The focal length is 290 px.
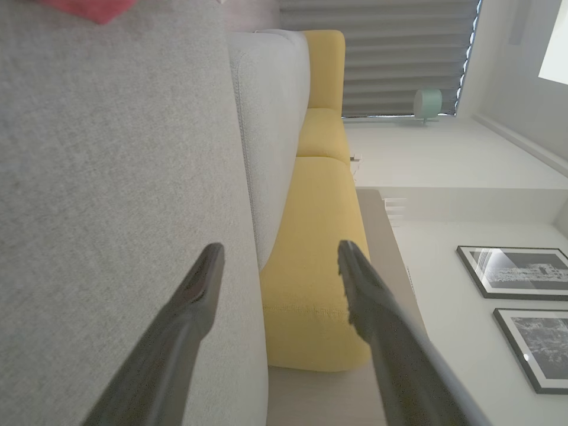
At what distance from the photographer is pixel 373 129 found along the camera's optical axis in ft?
10.71

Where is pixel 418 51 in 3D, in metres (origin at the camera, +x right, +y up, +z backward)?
(1.541, 1.847, -3.359)

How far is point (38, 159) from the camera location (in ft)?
0.37

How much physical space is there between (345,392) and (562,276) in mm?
1585

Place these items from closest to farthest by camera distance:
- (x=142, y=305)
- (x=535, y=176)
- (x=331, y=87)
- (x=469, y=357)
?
(x=142, y=305), (x=469, y=357), (x=535, y=176), (x=331, y=87)

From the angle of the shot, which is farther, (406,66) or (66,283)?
(406,66)

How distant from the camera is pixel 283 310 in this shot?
2.612 feet

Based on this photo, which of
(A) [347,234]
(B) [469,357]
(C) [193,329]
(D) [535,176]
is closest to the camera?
(C) [193,329]

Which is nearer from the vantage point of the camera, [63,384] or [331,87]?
[63,384]

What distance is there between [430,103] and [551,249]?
1.89 m

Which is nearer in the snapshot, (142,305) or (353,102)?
(142,305)

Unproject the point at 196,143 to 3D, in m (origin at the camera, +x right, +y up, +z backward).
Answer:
(-0.073, 0.058, -0.245)

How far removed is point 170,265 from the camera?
0.20m

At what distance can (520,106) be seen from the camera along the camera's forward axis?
111.82 inches

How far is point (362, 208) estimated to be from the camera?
6.034 ft

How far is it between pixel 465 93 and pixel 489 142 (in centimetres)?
101.2

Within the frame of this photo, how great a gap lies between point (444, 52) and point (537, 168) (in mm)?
1837

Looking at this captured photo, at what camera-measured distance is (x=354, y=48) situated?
3.40 meters

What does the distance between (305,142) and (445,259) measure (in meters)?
1.15

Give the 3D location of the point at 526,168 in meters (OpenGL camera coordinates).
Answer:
(1.921, 0.354, -2.273)

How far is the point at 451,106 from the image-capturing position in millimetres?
3621

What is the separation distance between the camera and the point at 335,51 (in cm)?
261.5

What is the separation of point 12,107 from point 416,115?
3.61 meters
